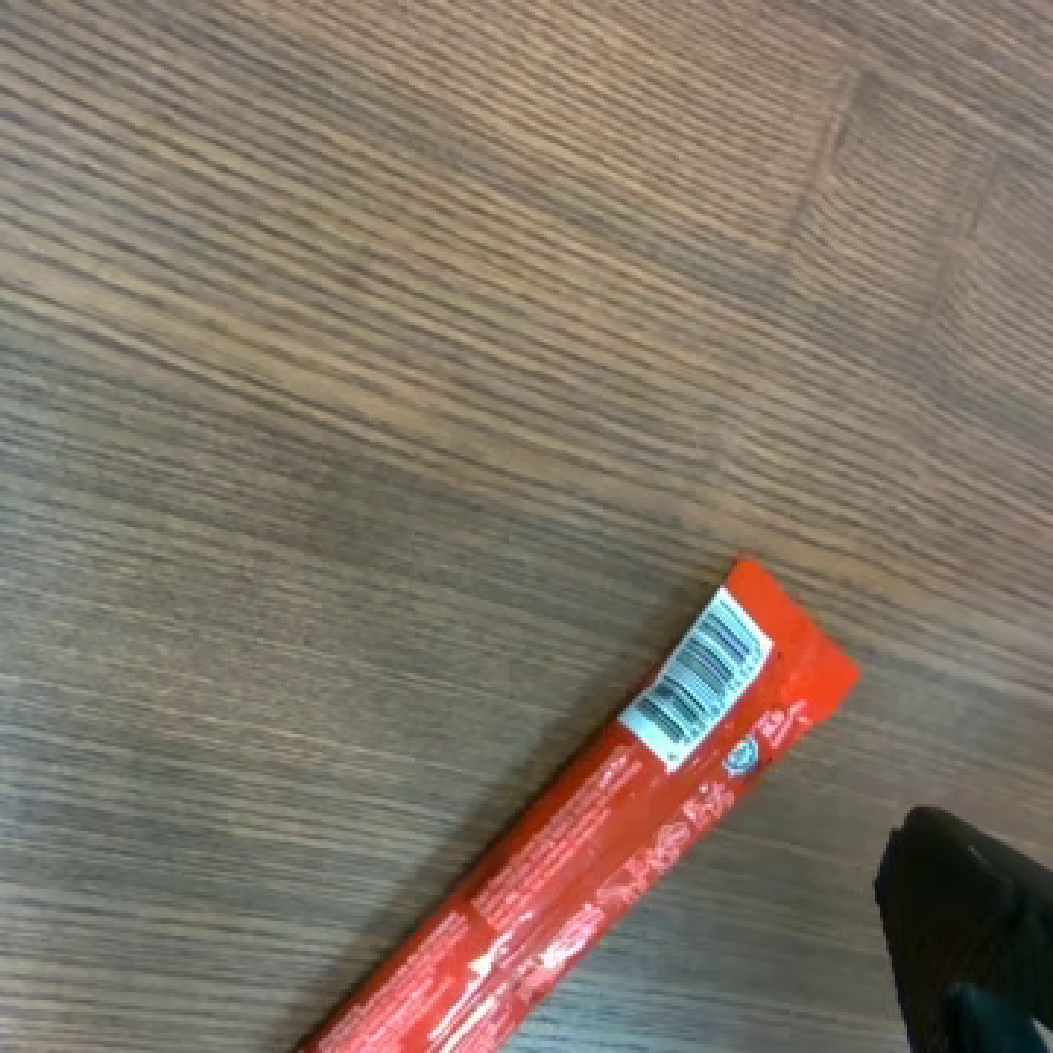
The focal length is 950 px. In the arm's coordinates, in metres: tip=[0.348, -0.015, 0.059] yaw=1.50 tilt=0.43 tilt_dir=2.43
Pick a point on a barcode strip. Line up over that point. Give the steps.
Barcode strip: at (718, 659)
Where the gripper would land: (303, 674)
Offset right in the image ≈ 0.076 m
Offset up in the image ≈ 0.000 m
Image right, in the arm's axes = (cos(yaw), sin(yaw)) = (cos(1.50), sin(1.50)) = (0.071, 0.997)
Image up, in the arm's axes = (-sin(yaw), cos(yaw)) = (-0.997, 0.071)
Move = offset right · image right + offset up · image up = 0.076 · (0.071, 0.997) + 0.000 · (-0.997, 0.071) = (0.005, 0.076) m
Goal = tip + move = (0.348, -0.015) + (0.005, 0.076) = (0.353, 0.061) m
Length of the move = √(0.005² + 0.076²) = 0.076 m
Lined up to begin with (within 0.02 m)? 0.076 ≥ 0.02, so no
